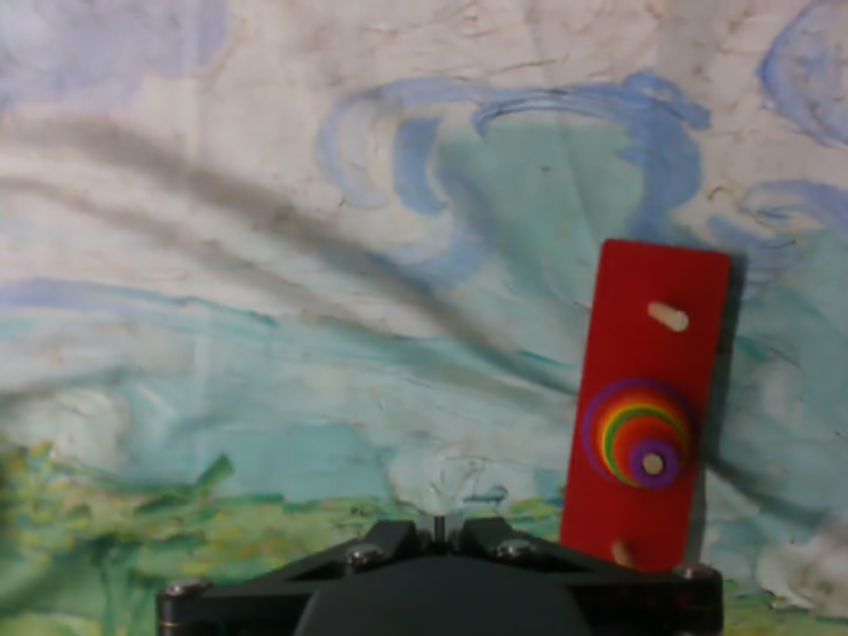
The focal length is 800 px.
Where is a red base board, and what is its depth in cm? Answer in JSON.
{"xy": [679, 276], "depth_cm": 36.7}
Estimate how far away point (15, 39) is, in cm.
40.5
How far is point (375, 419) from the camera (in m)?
0.403
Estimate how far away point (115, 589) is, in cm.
43.0
